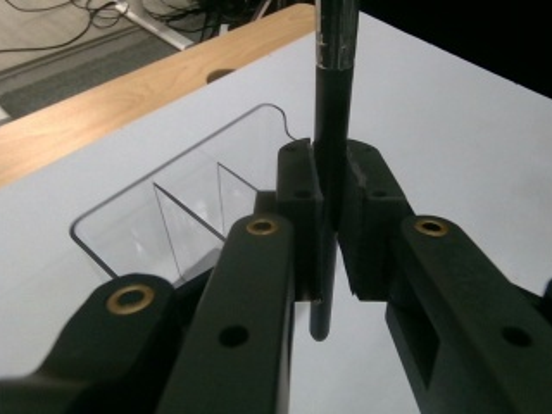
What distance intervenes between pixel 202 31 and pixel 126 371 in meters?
1.91

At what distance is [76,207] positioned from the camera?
0.30 m

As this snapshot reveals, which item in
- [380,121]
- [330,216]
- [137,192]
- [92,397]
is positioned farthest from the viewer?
[380,121]

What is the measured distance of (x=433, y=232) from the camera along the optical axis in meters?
0.08

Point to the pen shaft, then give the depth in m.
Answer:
(328, 171), 0.100 m

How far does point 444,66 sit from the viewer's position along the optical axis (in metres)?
0.46

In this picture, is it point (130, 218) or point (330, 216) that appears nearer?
point (330, 216)

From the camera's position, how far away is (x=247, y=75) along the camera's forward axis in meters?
0.42

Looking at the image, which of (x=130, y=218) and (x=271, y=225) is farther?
(x=130, y=218)

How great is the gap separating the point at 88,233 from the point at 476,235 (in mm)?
278

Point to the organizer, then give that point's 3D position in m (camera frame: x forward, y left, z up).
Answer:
(163,216), at (0.204, 0.059, -0.005)

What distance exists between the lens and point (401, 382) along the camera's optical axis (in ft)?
0.73

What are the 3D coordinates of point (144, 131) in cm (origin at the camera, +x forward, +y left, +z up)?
(35.4, 12.1, 6.9)

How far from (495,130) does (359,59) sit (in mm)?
182

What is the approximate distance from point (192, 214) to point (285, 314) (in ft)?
0.40

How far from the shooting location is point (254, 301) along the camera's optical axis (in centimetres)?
6.1

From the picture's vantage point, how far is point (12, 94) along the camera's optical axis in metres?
1.38

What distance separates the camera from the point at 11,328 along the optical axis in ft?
0.77

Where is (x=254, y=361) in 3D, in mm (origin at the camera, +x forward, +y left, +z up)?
(51, 3, -21)
